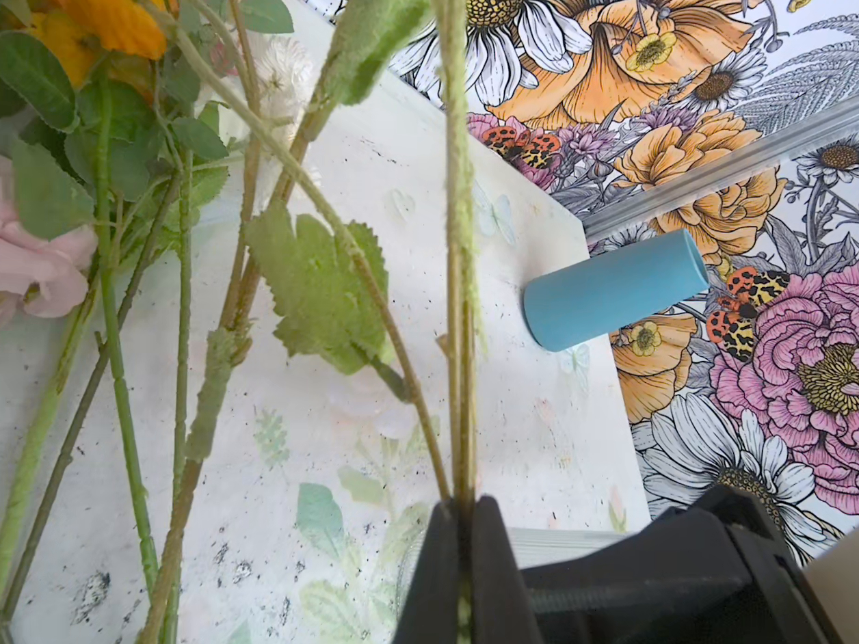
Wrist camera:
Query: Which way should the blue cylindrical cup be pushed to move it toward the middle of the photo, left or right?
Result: left
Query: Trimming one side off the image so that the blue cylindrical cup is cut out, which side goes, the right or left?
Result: right
